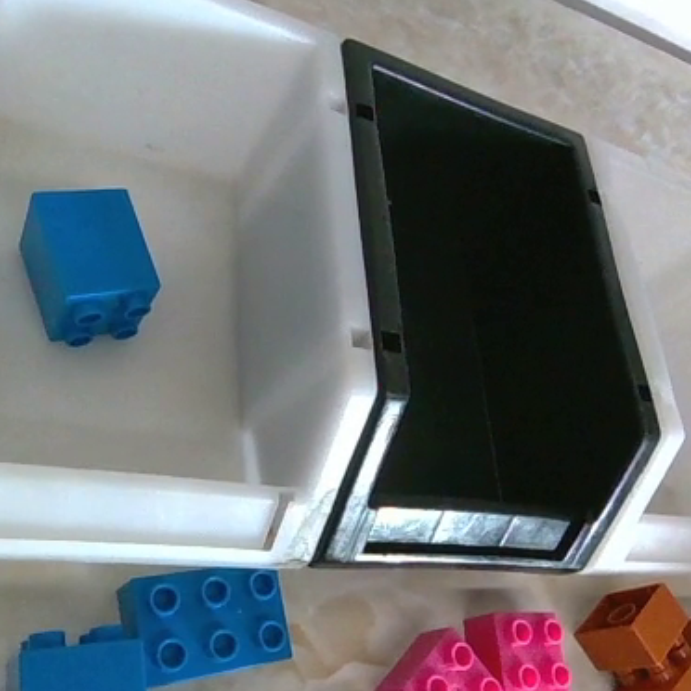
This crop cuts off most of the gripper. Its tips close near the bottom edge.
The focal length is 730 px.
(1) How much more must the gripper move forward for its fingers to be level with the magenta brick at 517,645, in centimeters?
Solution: 14 centimeters
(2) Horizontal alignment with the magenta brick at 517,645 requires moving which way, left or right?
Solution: right
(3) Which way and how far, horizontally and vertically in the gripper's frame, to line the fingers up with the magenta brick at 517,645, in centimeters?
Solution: right by 7 centimeters; down by 12 centimeters
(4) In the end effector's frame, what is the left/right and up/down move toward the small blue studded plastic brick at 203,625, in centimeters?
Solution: left by 4 centimeters; down by 8 centimeters
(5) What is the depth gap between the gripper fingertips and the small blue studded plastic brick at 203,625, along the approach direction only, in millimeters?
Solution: 101 millimeters
